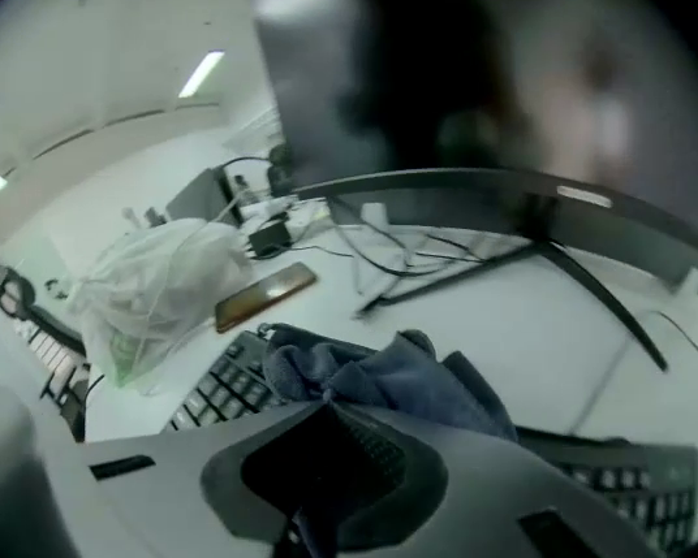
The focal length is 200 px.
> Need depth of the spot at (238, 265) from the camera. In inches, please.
It's about 11.6 in away.
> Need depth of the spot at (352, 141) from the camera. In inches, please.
It's about 7.1 in away.
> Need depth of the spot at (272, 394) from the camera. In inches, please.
It's about 4.5 in away.
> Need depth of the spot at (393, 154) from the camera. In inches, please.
It's about 6.7 in away.
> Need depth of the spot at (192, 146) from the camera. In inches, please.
It's about 106.9 in away.
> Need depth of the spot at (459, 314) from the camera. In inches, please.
It's about 6.8 in away.
